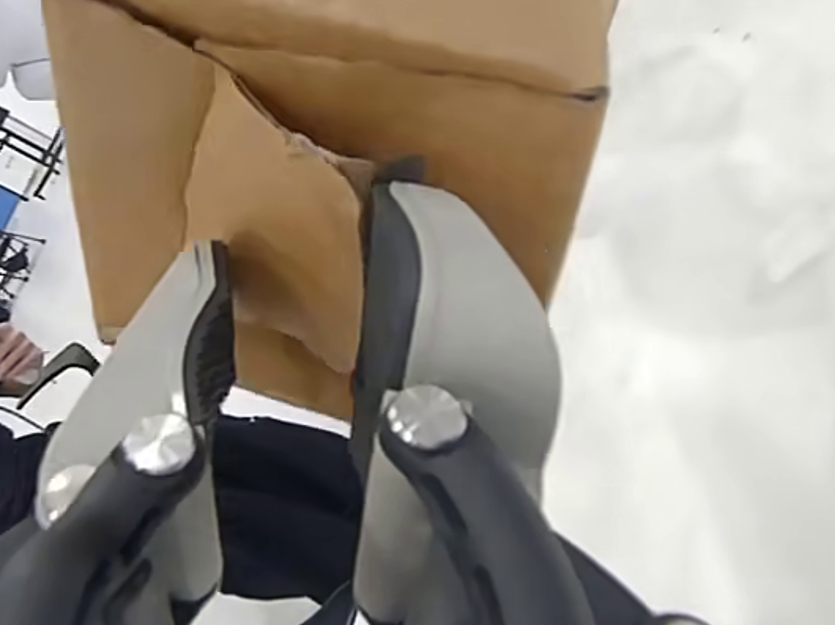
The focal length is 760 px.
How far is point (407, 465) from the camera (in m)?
0.083
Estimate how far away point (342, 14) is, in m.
0.116
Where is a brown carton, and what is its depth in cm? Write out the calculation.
Position in the image: (270, 25)
Edges: (62, 116), (594, 145)
Apparent span = √((594 - 62)² + (145 - 116)²) = 533 px
True span ≈ 9.0 cm
Depth = focal length × true span / apparent span = 760 × 9.0 / 533 = 12.8 cm
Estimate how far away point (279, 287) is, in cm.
13.6
